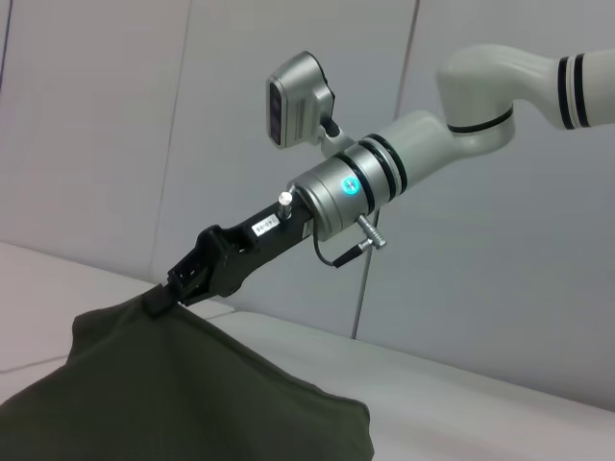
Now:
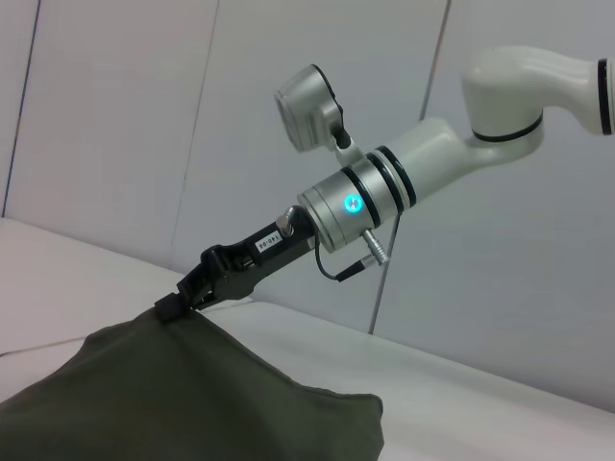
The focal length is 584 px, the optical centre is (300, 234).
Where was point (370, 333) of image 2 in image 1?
[353, 338]
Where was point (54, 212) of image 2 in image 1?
[29, 230]
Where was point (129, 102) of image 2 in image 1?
[101, 115]
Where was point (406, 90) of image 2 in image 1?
[378, 93]
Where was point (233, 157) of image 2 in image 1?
[208, 166]
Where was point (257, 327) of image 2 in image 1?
[240, 336]
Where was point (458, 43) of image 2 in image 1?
[427, 44]
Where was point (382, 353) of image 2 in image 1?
[367, 356]
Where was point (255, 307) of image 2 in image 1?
[237, 317]
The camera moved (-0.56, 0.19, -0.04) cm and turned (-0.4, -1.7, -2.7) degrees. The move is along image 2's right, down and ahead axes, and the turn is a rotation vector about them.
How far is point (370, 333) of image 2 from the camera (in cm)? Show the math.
Match in image 1: (353, 338)
Lens distortion: small
With the camera's turn undone = (353, 338) rotated by (0.4, 1.7, 2.7) degrees = (366, 337)
Disparity in x = 366 - 370 = -4 px, too small to triangulate
Depth by eye ≈ 86.8 cm
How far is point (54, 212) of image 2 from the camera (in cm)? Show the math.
Match in image 1: (29, 230)
Lens distortion: small
With the camera's turn undone = (29, 230) rotated by (0.4, 1.7, 2.7) degrees = (50, 214)
Disparity in x = 50 - 54 = -4 px, too small to triangulate
Depth by eye ≈ 109.8 cm
